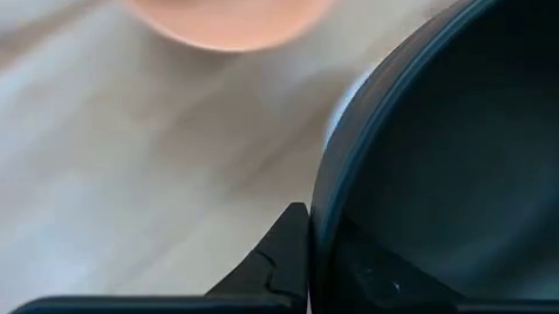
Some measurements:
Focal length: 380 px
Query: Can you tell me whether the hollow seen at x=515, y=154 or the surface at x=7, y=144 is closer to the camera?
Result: The hollow seen at x=515, y=154
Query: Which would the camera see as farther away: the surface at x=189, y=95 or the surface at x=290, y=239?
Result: The surface at x=189, y=95
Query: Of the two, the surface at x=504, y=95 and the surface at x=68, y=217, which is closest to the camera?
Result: The surface at x=504, y=95
